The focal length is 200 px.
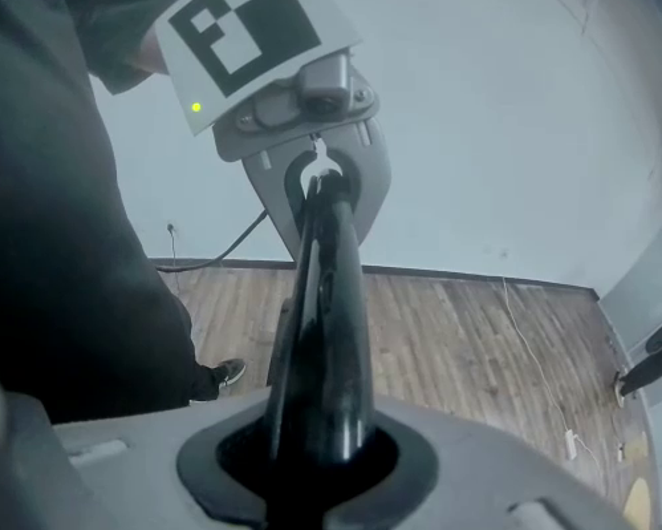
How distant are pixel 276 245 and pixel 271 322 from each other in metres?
0.47

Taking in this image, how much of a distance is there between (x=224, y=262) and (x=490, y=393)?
191.0cm

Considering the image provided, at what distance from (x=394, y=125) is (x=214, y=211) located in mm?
1023

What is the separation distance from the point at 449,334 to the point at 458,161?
1037mm

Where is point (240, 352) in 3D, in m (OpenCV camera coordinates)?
(-0.457, 0.442, 0.897)

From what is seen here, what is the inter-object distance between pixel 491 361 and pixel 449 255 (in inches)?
31.94

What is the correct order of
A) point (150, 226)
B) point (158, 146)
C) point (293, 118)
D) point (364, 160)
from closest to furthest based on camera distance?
1. point (293, 118)
2. point (364, 160)
3. point (158, 146)
4. point (150, 226)

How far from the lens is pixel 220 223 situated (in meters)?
1.07

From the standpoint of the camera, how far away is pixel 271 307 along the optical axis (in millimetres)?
1113

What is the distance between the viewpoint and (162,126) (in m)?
0.67

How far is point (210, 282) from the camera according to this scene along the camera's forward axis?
1.16m

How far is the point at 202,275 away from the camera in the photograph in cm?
117.8

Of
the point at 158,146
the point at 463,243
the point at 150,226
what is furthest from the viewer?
the point at 463,243

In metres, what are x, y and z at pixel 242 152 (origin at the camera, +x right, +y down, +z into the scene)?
(-0.051, -0.067, 0.104)

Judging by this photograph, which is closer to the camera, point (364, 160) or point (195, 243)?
point (364, 160)

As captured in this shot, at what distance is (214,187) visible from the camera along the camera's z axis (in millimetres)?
930

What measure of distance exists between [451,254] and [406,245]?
40.7cm

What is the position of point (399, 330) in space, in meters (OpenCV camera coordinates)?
(0.424, 0.388, 1.153)

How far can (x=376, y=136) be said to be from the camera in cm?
11.2

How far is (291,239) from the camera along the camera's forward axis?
14.4cm

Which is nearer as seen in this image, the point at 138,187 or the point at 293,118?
the point at 293,118

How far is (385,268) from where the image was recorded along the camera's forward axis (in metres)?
1.43

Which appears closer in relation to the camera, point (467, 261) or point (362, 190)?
point (362, 190)
